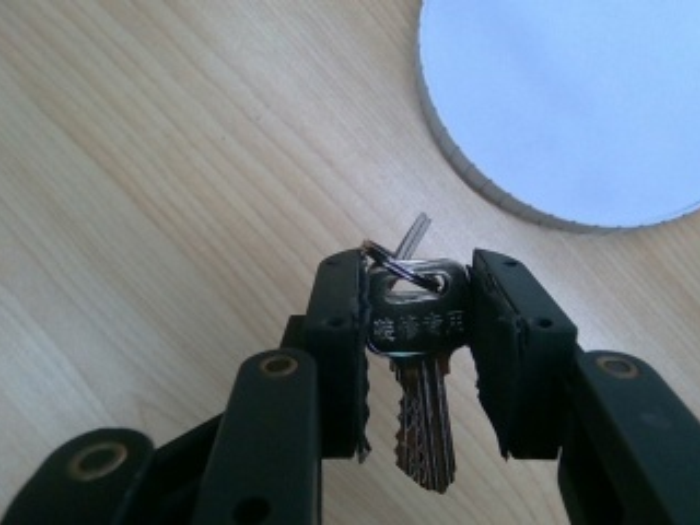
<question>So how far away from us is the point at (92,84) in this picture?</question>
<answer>22.6 cm.</answer>
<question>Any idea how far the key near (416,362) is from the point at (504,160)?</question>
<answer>14.3 cm.</answer>
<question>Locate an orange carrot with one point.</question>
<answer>Not visible.</answer>
